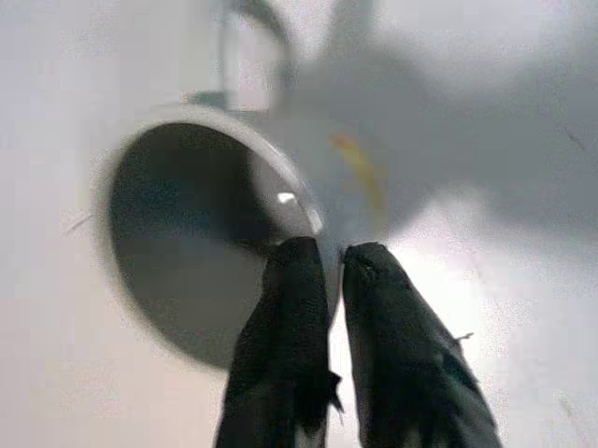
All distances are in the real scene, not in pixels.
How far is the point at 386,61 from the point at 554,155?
0.07 metres

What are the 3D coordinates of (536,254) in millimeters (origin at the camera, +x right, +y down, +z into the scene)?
(94, 12, 152)

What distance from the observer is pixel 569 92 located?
0.14 metres

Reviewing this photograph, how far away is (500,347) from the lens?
0.535ft

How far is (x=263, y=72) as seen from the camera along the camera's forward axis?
0.18 meters

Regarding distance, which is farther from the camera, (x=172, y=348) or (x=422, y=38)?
(x=422, y=38)

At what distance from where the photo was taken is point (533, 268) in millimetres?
154

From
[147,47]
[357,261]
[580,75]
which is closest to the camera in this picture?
[357,261]

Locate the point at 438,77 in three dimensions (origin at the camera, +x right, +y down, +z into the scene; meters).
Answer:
(0.055, -0.058, 0.152)

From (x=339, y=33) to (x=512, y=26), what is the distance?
66mm

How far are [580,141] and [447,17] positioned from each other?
0.226ft

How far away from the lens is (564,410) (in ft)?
0.53

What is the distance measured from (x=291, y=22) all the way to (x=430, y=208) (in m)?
0.10

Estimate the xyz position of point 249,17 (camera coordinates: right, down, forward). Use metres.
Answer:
(-0.025, -0.097, 0.178)

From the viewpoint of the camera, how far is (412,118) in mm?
158

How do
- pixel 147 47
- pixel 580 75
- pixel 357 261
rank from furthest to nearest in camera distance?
pixel 147 47, pixel 580 75, pixel 357 261

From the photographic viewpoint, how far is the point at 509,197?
0.15m

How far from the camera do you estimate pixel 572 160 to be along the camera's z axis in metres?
0.14

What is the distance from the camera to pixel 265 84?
7.15 inches

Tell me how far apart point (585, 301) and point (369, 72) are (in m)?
0.13

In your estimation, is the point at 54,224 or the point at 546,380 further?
the point at 54,224
